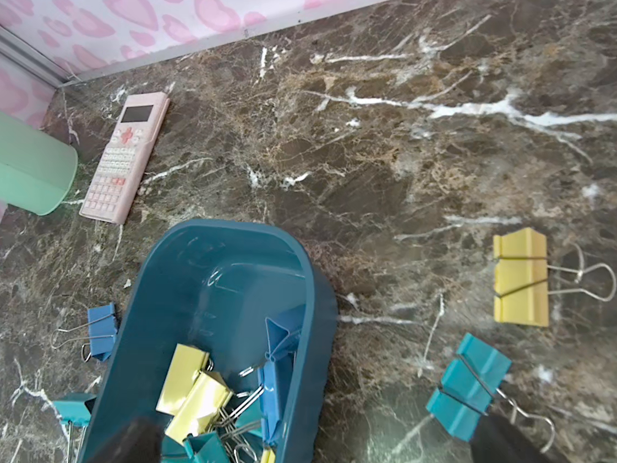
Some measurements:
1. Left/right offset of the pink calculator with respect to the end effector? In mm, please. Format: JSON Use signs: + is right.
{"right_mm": -234}
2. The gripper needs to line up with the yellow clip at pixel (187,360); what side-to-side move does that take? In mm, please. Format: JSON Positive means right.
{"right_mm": -103}
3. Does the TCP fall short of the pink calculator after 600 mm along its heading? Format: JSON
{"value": false}
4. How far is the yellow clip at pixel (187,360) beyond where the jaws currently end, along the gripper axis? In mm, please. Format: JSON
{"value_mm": 166}
